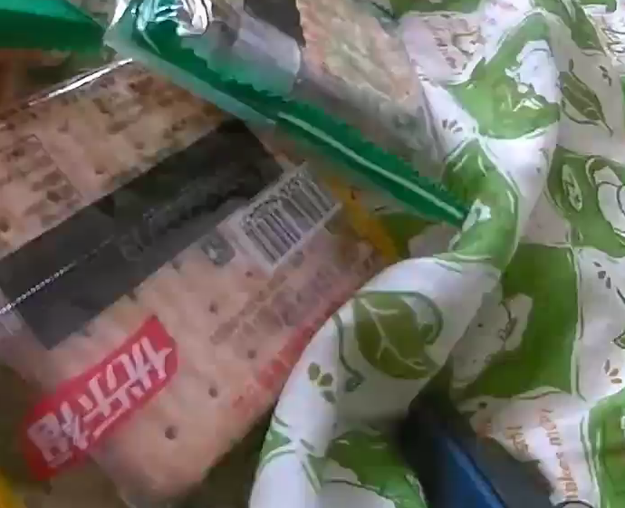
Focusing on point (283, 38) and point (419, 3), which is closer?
point (283, 38)

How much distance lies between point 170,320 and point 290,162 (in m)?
0.04

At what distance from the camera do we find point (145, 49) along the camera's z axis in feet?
0.27

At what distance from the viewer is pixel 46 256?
7.4 cm

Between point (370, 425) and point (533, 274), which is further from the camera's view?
point (533, 274)

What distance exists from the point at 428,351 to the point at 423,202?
0.03 metres

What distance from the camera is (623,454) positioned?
9.0 cm

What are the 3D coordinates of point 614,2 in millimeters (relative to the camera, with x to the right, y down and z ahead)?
(134, -99, 192)

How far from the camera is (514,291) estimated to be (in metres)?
0.12

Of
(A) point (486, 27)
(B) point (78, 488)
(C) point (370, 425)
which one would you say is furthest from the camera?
(A) point (486, 27)

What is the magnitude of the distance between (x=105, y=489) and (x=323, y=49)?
9.2 centimetres

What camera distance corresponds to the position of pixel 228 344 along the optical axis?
0.08 metres

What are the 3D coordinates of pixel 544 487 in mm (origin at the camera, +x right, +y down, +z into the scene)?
(44, 41, 88)

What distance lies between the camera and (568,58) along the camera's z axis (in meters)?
0.16

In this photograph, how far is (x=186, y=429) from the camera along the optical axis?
0.07m

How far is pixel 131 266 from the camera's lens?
0.08 m

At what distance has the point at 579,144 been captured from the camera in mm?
152

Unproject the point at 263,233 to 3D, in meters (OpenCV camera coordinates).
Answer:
(-0.009, -0.004, 0.097)

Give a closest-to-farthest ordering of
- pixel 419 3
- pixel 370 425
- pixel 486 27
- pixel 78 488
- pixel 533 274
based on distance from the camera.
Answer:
1. pixel 78 488
2. pixel 370 425
3. pixel 533 274
4. pixel 486 27
5. pixel 419 3

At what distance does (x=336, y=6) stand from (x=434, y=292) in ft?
0.28

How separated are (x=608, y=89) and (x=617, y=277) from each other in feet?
0.24

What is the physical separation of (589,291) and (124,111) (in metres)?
0.11
